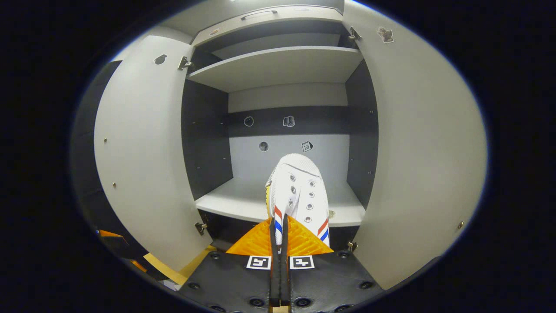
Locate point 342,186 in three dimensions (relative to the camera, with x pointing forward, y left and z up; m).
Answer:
(0.464, -0.232, -0.111)

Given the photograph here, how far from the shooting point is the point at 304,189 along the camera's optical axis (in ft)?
0.557

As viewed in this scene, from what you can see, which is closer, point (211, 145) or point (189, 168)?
point (189, 168)

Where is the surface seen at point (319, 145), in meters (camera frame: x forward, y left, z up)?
(0.515, -0.156, 0.061)

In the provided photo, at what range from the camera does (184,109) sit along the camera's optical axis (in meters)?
0.308

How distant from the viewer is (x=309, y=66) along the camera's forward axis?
12.47 inches

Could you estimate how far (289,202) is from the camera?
151mm

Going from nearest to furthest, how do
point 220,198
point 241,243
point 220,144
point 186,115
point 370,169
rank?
point 241,243
point 370,169
point 186,115
point 220,198
point 220,144

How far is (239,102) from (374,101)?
51.1 cm

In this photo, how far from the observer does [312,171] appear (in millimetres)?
187

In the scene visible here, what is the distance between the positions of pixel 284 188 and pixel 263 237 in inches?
2.81

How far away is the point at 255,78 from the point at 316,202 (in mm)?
470

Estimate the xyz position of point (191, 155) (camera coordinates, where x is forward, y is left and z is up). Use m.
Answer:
(0.358, 0.263, 0.013)

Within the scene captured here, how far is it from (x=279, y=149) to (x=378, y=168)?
387mm

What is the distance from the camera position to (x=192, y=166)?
359 millimetres

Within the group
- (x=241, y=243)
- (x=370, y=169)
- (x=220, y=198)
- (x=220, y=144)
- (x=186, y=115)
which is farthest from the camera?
(x=220, y=144)

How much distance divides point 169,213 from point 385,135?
508 mm

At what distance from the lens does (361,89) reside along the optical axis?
0.279 m

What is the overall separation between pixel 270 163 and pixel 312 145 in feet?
0.614

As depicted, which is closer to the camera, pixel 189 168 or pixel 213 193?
pixel 189 168

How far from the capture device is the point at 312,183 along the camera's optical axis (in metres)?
0.177

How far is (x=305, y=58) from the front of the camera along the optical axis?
0.881ft

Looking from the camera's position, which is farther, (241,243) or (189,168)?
(189,168)
